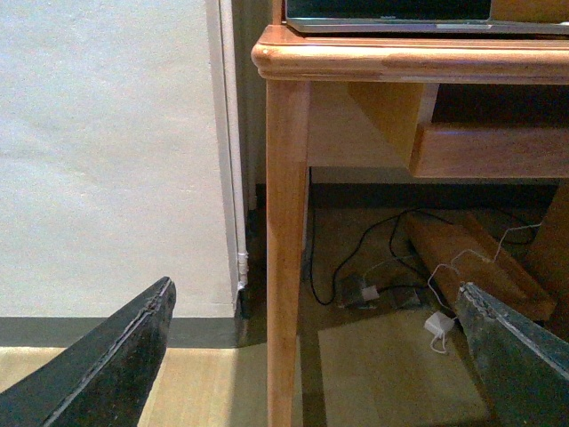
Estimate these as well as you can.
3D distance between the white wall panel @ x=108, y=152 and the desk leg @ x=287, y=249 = 425 mm
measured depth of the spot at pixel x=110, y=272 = 775 mm
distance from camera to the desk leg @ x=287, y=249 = 385 mm
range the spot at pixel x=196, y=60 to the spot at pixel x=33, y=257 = 548 mm
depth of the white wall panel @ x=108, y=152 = 626 mm
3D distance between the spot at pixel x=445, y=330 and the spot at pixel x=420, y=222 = 458 mm
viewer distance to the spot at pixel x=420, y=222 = 1313 mm
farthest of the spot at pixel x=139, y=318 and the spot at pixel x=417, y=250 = The spot at pixel x=417, y=250
